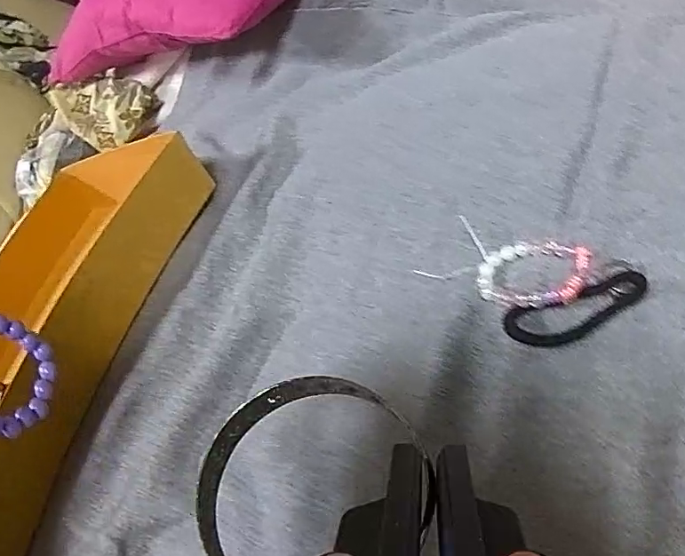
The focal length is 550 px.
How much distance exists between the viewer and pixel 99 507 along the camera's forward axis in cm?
26.9

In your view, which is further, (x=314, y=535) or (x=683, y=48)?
(x=683, y=48)

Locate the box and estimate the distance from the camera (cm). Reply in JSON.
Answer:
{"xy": [92, 312], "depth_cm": 34.2}

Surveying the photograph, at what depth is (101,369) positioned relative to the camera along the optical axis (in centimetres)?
34.7

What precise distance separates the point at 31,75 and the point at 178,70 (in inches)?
14.40

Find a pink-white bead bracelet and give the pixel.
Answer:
(531, 273)

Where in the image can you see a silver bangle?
[268, 402]

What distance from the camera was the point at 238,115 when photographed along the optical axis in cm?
54.9

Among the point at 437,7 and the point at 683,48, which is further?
the point at 437,7

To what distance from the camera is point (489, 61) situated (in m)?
0.424

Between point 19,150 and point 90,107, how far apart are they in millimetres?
155

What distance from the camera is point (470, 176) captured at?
32.2cm

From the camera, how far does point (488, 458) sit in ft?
0.662

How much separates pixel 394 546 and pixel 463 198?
0.254 metres

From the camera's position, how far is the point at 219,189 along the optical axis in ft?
1.456

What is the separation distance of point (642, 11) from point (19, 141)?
85.0 centimetres

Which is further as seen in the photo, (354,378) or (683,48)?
(683,48)

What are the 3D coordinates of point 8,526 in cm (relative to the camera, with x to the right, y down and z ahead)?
(-21.7, 14.8, 27.0)

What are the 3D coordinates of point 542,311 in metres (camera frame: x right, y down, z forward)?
(0.090, 0.015, 0.235)

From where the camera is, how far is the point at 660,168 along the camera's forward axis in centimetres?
26.4
